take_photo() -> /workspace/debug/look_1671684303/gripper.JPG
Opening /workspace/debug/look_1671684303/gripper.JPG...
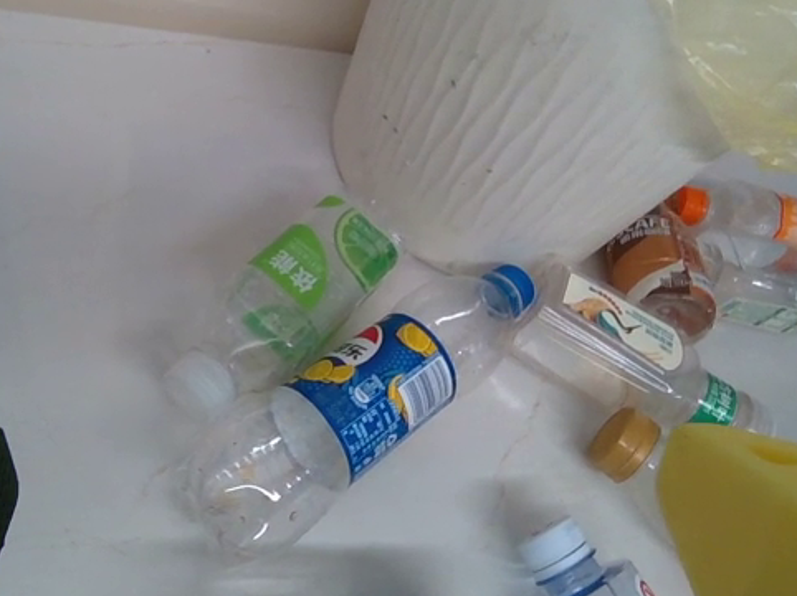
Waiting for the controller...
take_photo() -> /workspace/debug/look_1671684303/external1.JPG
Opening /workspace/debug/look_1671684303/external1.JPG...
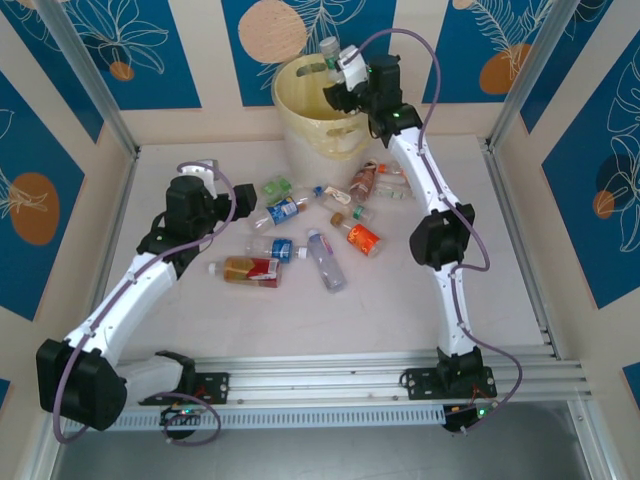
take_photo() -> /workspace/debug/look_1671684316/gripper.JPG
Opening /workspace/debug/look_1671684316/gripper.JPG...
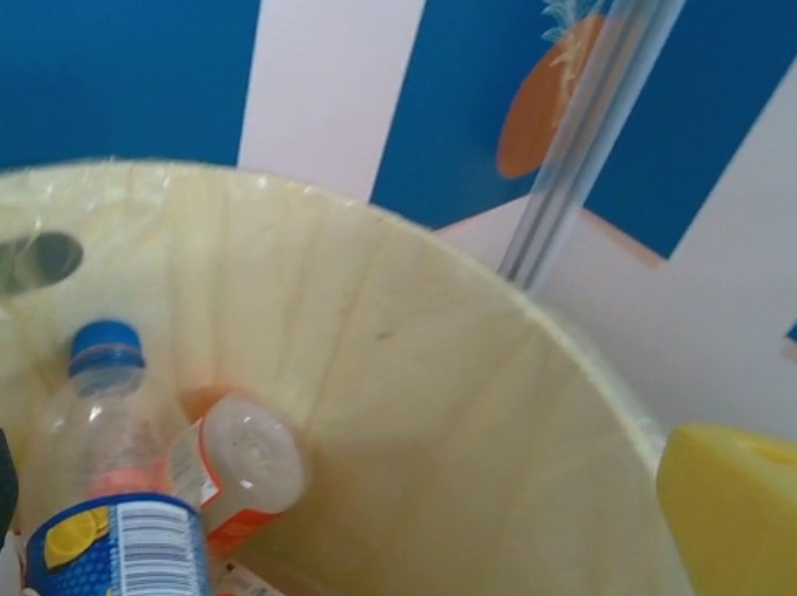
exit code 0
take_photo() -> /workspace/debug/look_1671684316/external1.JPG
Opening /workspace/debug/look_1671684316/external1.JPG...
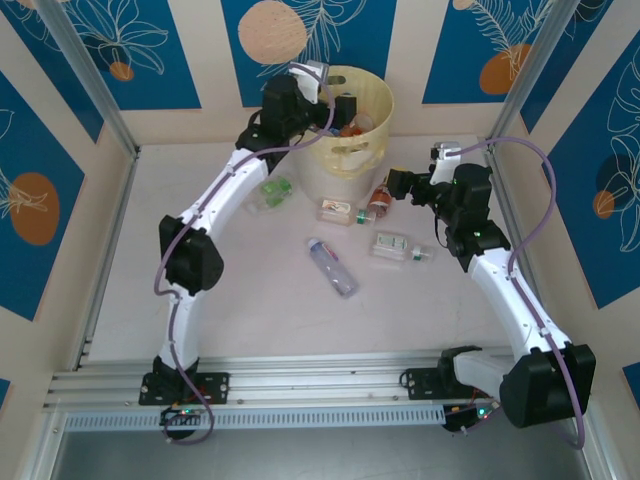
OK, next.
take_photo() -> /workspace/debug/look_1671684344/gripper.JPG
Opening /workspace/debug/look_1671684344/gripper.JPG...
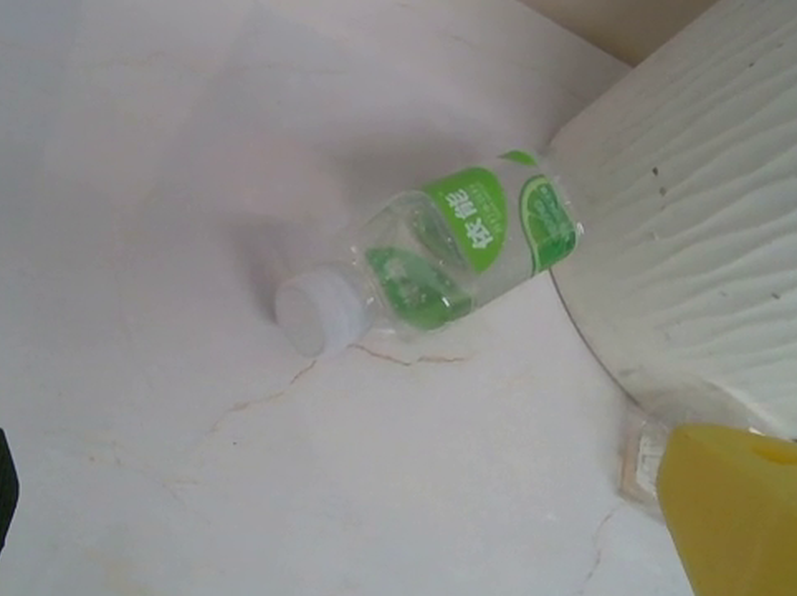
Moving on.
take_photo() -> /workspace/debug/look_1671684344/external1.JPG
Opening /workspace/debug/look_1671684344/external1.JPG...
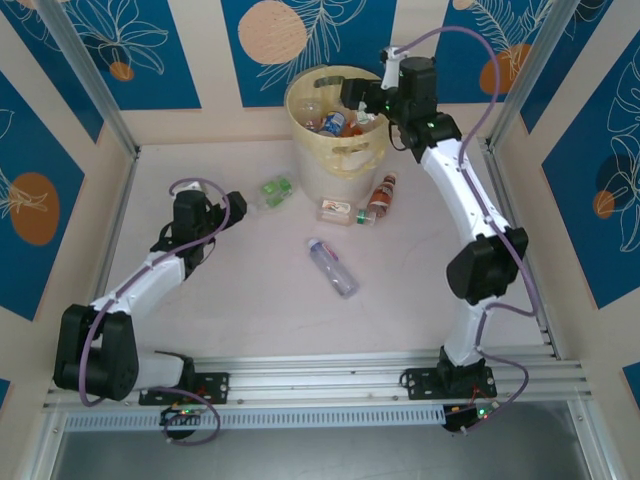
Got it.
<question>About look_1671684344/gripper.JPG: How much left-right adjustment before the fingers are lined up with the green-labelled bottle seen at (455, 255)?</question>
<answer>Right 4.9 centimetres.</answer>
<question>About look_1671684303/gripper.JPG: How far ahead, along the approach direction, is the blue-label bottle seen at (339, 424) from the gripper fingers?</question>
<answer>Roughly 15.0 centimetres.</answer>
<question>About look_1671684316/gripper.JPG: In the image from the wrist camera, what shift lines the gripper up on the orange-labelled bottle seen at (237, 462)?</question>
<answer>Left 4.1 centimetres and down 15.2 centimetres.</answer>
